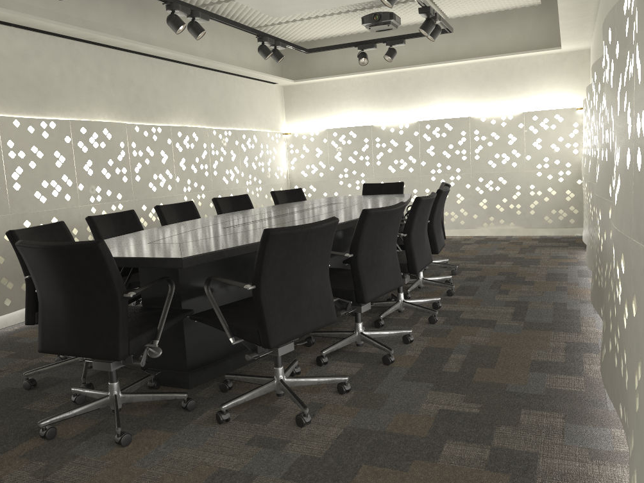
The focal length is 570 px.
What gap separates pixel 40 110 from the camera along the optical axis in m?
4.10

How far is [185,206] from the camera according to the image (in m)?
4.18

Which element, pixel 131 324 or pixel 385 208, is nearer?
pixel 131 324

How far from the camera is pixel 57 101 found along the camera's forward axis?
424cm

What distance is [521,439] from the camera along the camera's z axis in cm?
195

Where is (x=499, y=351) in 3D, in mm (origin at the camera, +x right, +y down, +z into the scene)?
(879, 543, 2821)

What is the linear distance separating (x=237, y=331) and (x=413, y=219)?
4.68 feet

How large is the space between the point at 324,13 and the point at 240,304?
168 inches

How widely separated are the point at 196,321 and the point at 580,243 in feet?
15.7

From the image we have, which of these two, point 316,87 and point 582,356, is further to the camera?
point 316,87

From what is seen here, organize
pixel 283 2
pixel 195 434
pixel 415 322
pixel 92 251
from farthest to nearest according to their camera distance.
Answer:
1. pixel 283 2
2. pixel 415 322
3. pixel 195 434
4. pixel 92 251

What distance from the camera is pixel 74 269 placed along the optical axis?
2.03 m

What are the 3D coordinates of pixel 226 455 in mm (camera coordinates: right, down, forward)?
(-328, 735, 1958)

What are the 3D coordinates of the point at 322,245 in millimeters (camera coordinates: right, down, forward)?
(4, 15, 2268)

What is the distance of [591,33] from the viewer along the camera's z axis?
5.28m

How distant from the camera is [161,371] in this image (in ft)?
8.55

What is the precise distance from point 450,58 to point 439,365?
4.94 metres

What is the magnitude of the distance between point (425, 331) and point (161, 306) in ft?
4.85

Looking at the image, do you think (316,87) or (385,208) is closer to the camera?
(385,208)

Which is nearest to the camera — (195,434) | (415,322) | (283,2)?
(195,434)

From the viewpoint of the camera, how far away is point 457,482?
1.71 metres

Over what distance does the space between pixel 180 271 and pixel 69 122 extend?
2.41 meters

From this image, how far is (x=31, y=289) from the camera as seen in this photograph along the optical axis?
2606 millimetres
